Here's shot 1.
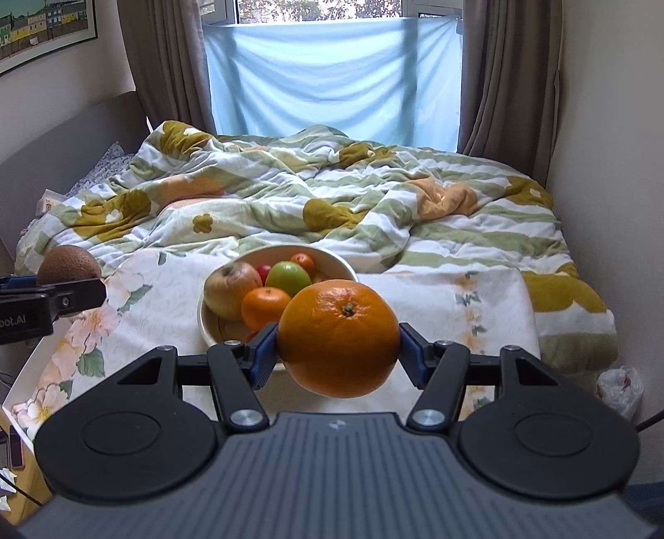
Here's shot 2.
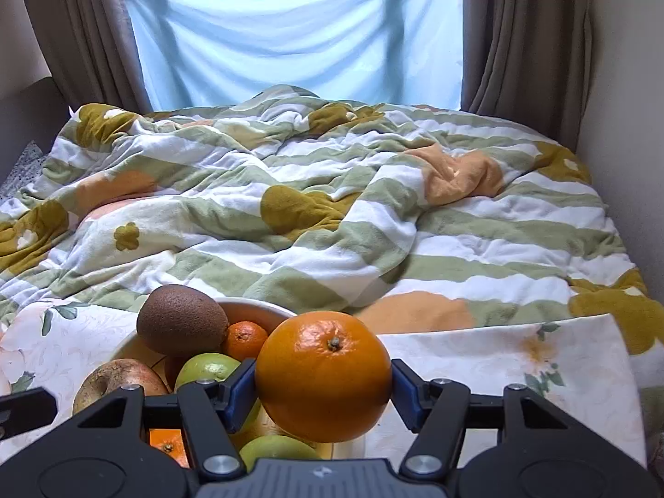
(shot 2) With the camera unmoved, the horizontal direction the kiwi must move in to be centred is right.
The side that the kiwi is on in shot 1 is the left.
